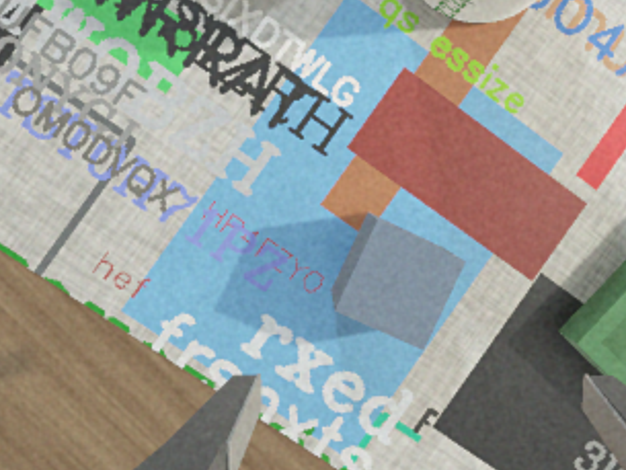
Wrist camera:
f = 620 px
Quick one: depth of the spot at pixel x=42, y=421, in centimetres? 28.6 centimetres
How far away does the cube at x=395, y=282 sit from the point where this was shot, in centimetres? 24.0 centimetres
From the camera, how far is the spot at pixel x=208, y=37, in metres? 0.266 metres
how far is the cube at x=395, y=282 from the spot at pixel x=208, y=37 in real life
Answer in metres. 0.131 metres
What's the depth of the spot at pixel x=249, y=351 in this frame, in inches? 11.1 inches
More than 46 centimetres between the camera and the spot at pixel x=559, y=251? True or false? false
